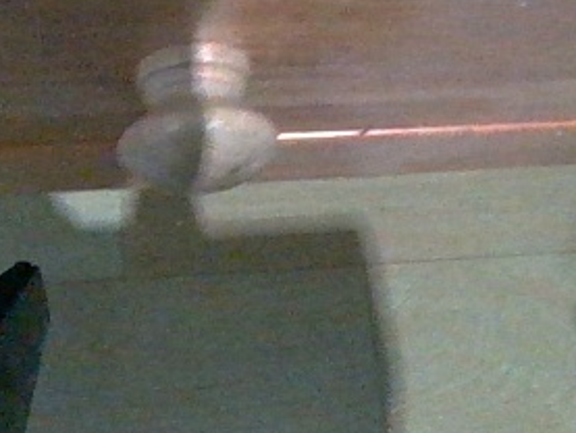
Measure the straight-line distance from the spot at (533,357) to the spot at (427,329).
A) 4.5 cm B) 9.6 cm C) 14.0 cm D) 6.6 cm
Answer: D
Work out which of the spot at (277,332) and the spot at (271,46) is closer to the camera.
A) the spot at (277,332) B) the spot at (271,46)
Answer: B
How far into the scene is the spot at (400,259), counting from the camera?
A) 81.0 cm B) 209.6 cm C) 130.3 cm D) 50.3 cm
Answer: D
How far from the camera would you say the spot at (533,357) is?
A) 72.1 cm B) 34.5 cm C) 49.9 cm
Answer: C
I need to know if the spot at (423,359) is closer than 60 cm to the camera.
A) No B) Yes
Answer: B
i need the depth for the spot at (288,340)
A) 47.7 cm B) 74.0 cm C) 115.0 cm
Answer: A
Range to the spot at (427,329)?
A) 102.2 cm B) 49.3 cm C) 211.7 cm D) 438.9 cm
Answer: B
